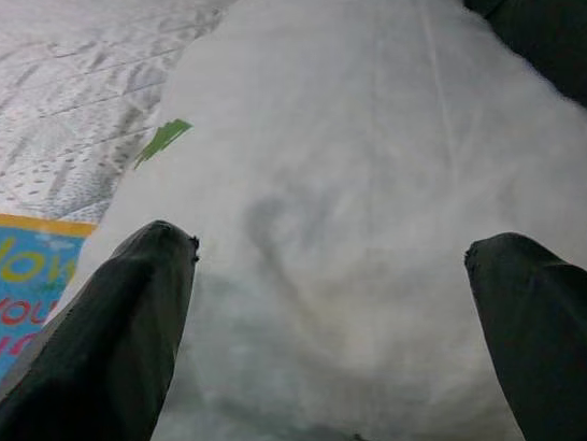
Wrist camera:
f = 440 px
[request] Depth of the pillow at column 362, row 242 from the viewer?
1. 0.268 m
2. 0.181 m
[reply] 2. 0.181 m
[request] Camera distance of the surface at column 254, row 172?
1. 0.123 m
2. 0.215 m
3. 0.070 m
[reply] 2. 0.215 m
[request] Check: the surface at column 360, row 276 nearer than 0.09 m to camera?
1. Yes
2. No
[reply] 2. No
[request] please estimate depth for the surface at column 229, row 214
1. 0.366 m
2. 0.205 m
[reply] 2. 0.205 m
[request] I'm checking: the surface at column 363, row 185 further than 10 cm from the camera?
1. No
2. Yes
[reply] 2. Yes
